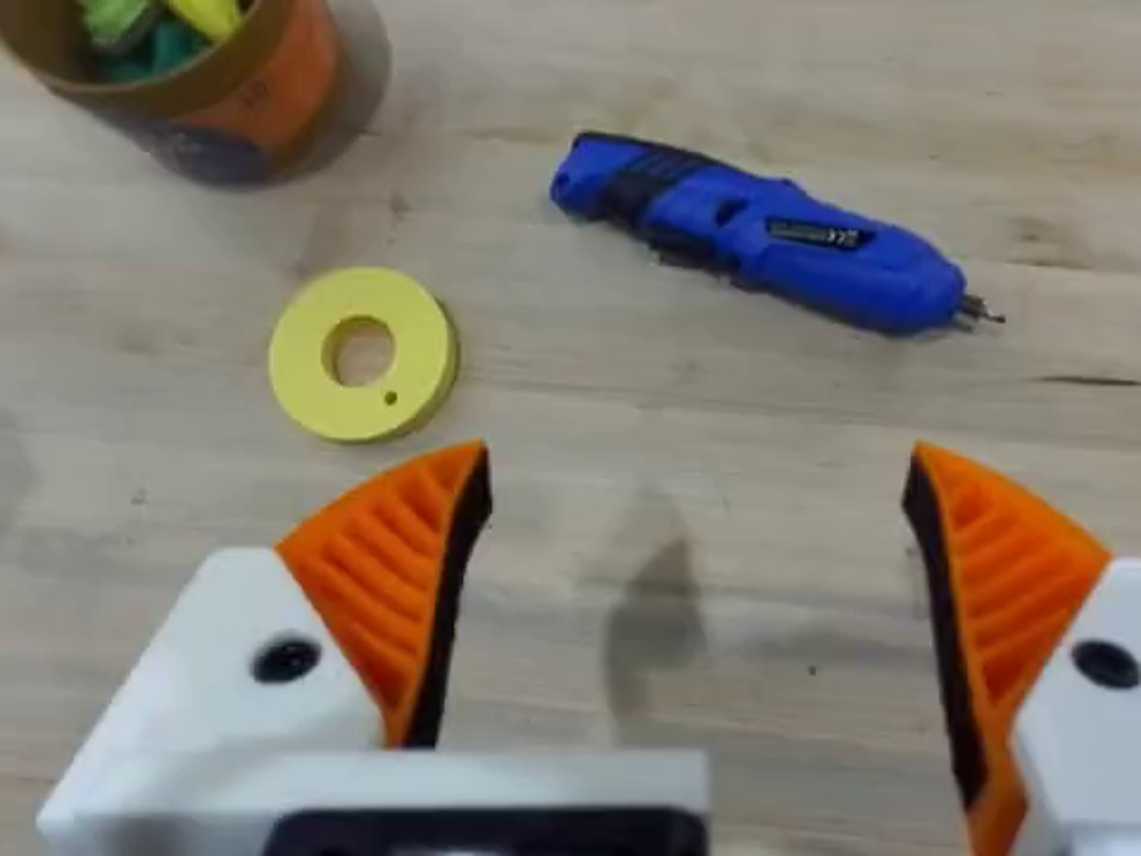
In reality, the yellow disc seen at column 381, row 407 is 3.6 inches wide.
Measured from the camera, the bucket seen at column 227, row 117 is 16.1 inches away.
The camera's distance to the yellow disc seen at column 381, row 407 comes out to 16.5 inches.
